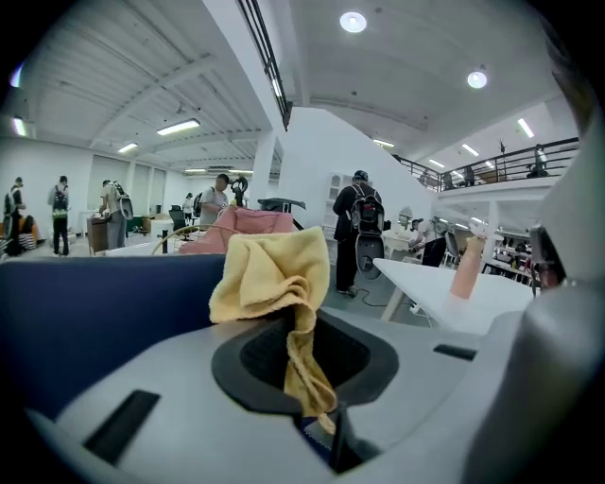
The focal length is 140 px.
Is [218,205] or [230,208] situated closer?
[230,208]

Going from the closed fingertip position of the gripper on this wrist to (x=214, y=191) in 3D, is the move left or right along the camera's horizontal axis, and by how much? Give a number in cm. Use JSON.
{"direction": "left", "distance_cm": 132.8}

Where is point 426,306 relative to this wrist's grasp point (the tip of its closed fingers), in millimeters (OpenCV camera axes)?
(219, 68, 83)

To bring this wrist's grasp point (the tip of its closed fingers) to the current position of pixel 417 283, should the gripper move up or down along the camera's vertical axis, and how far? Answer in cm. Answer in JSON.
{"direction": "down", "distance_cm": 6.1}

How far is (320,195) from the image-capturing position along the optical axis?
3.021 meters

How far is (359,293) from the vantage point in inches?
71.98

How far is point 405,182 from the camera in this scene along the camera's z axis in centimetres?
295.1

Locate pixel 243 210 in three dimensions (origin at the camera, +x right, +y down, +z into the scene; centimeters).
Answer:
(-50.6, -25.7, 119.3)

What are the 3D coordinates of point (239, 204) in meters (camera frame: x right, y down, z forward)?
(-0.585, -0.333, 1.283)

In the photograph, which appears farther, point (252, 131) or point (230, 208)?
point (252, 131)

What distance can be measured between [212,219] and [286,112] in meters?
3.357

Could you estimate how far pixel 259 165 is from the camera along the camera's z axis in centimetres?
225.0

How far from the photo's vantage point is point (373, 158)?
291.6 cm

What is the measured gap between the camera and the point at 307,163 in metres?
2.988

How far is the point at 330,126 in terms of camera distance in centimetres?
289.2

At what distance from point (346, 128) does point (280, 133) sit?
1.696 metres

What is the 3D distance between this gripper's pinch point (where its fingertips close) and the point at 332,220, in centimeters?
305.4

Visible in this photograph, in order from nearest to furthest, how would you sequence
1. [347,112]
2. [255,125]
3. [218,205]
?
[218,205], [255,125], [347,112]

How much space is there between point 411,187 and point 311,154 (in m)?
2.640

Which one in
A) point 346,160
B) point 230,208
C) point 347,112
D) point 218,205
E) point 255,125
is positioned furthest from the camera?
point 347,112

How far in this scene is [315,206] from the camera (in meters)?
3.051

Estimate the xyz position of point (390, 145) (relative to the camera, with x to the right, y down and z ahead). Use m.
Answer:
(4.917, -5.163, 6.176)

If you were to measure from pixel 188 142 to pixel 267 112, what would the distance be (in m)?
2.716

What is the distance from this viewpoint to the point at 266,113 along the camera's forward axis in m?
1.696

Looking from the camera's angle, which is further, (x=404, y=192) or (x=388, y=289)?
(x=404, y=192)

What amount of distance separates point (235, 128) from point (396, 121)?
6533 mm

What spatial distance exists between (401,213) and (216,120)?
4.583 meters
